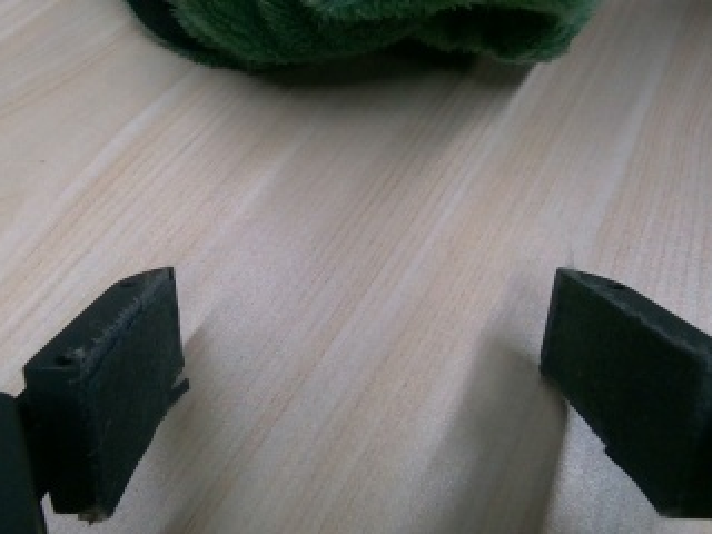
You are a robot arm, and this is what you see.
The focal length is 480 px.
I want to know how far point (21, 199) is from the camera.
around 118 millimetres
Estimate how far from the lens point (512, 419) is.
around 101 millimetres
Does point (539, 85) appear deeper in the image than point (290, 203)? Write 1 for yes and 0 for no.
1
closer one? point (610, 423) / point (437, 188)
point (610, 423)
What's the range from the camera to point (297, 397)?
around 100 millimetres
